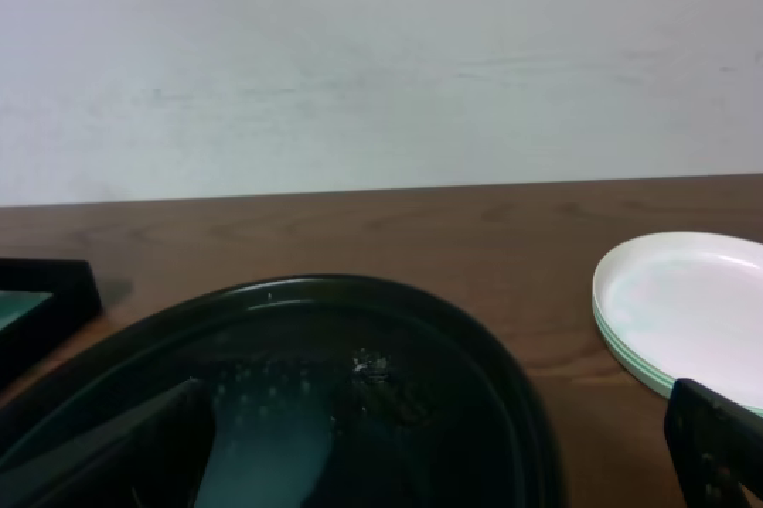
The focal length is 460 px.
Relative to the hand, does the white plates located at (749,323) fall on the left or right? Right
